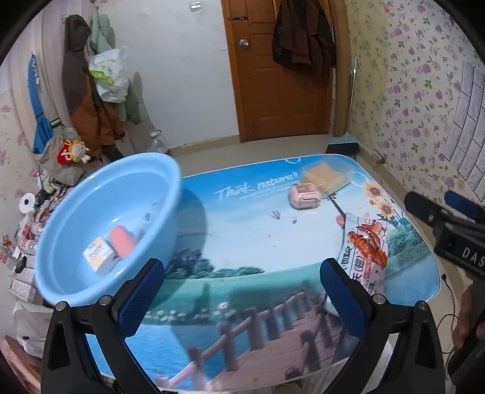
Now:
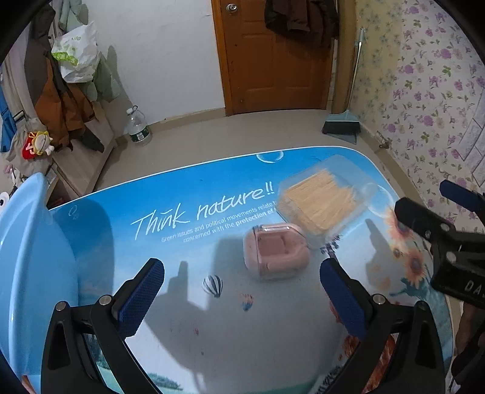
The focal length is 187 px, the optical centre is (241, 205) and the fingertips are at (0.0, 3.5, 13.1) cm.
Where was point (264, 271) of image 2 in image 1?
[302, 202]
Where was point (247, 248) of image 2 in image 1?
[291, 194]
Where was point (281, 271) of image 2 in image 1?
[311, 202]
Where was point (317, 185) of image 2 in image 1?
[322, 170]
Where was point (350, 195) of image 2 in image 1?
[340, 175]
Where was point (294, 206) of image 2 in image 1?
[311, 179]
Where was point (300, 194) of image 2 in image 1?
[314, 173]
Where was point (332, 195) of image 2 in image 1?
[330, 174]
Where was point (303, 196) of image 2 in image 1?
[315, 174]
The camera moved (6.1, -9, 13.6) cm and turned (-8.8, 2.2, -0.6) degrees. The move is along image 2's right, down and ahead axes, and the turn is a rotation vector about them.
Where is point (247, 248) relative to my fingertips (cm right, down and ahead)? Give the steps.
Same point in image 1: (291, 194)
Lens distortion: small
Without the rotation = (291, 194) rotated by (8.8, -2.2, 0.6) degrees = (285, 165)
Disparity in y = 165 − 248 = -83 px
Pixels from centre = 165 − 205 = -40 px
Depth = (focal length × move down − pixels from centre × move ahead) / disparity = (187 × (-9) − (-40) × 13.6) / (-83) = (-1683 − (-544)) / (-83) = -1139 / (-83) = 13.7 cm
Right of the camera = (x − centre x) × depth / focal length = (247 − 241) × 13.7 / 187 = 0.4 cm
Down from the camera = (y − centre y) × depth / focal length = (248 − 205) × 13.7 / 187 = 3.2 cm
Offset = (right, down, depth) − fingertips = (0.4, 3.2, 13.7) − (0.0, 3.5, 13.1) = (0.4, -0.3, 0.6) cm
Between the fingers? maybe
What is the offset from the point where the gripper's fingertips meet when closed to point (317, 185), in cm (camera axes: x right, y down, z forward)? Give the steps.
Same point in image 1: (322, 170)
Lens distortion: too large to triangulate
Depth by eye ≈ 16.9 cm
Right of the camera ≈ 7.3 cm
Down from the camera ≈ -1.9 cm
Offset = (right, down, depth) − fingertips = (7.3, -1.9, 16.9) − (0.0, 3.5, 13.1) = (7.3, -5.4, 3.8) cm
Between the fingers? no
